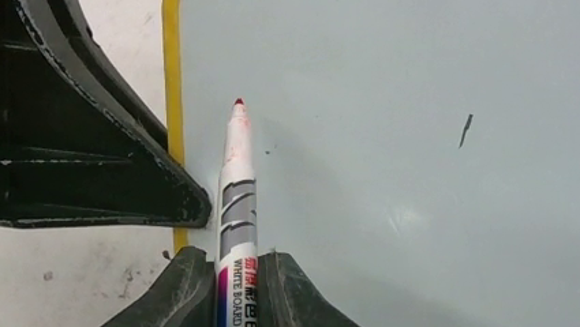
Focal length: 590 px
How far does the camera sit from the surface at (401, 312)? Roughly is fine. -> approx. 21 centimeters
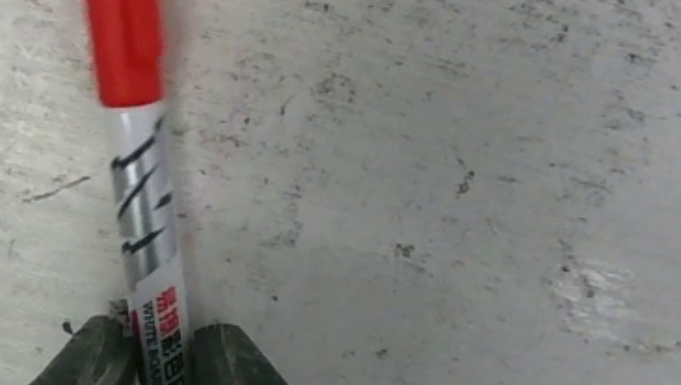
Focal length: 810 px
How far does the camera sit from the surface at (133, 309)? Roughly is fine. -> approx. 14 centimeters
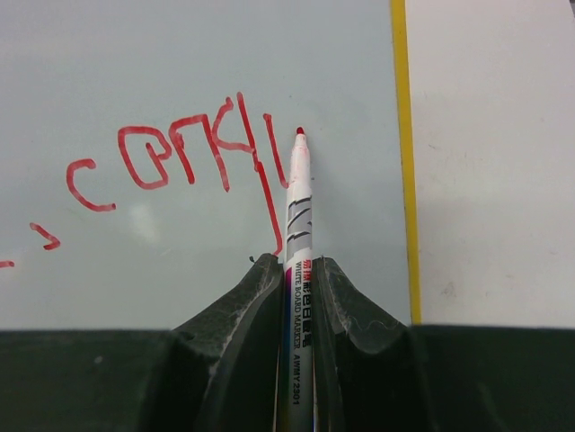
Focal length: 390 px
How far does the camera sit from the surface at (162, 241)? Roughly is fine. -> approx. 18 centimeters
